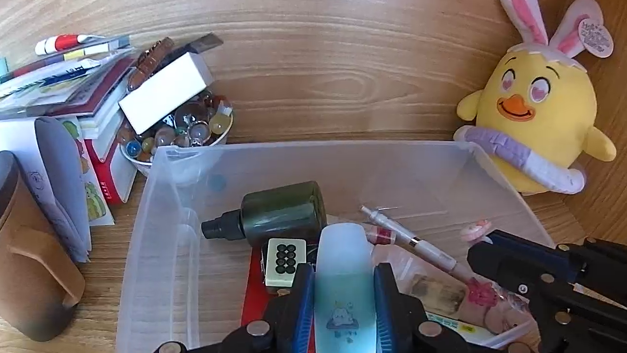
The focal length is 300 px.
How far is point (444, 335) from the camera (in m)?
0.074
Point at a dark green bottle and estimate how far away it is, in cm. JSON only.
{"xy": [290, 211], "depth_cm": 18.7}
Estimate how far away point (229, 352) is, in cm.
6.7
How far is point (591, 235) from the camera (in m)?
0.292
